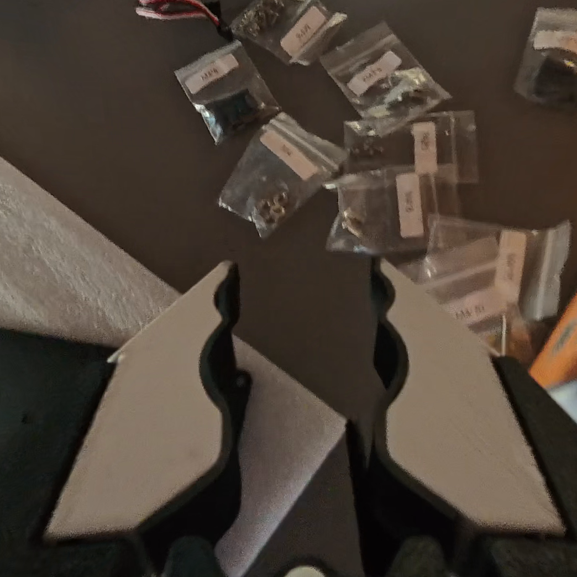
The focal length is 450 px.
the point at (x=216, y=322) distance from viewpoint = 10.4 centimeters
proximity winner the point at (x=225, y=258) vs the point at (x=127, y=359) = the point at (x=127, y=359)
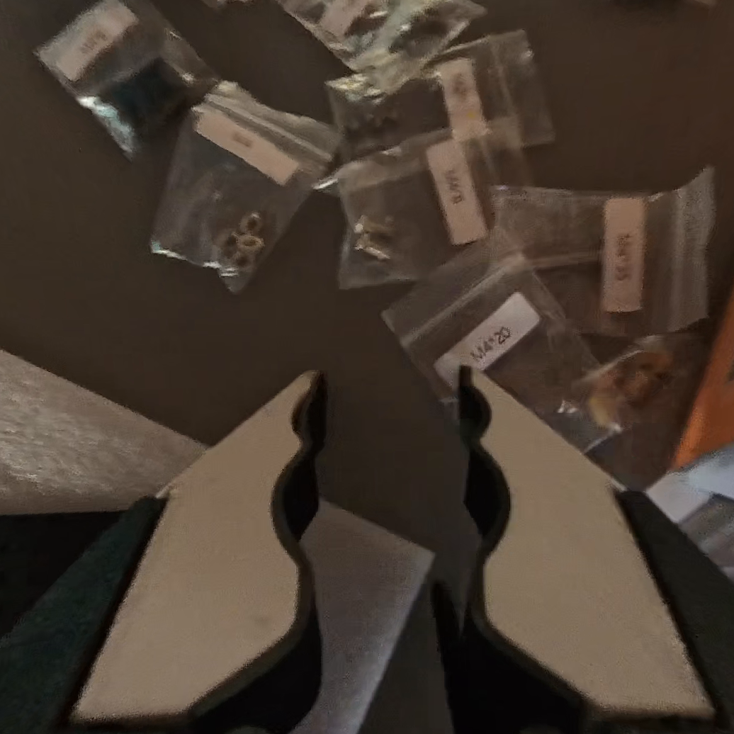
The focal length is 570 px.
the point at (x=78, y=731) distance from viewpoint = 5.9 centimeters
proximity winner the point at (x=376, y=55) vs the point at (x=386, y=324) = the point at (x=386, y=324)
